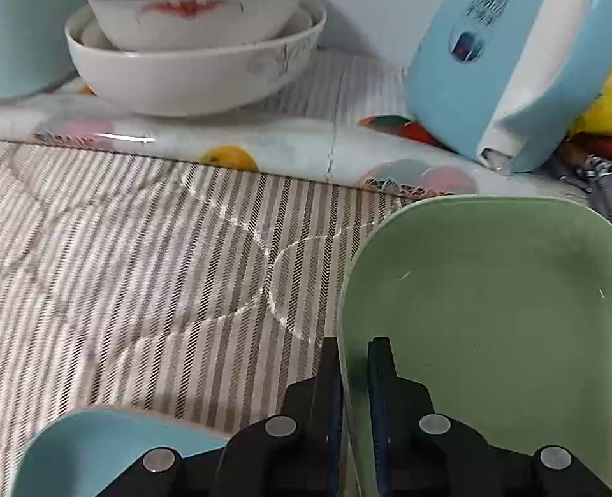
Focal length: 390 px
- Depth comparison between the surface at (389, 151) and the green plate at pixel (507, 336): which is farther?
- The surface at (389, 151).
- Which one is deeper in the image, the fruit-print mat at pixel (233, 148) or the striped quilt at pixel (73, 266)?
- The fruit-print mat.
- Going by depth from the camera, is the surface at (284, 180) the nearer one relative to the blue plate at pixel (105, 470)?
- No.
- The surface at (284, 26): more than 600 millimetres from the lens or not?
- No.
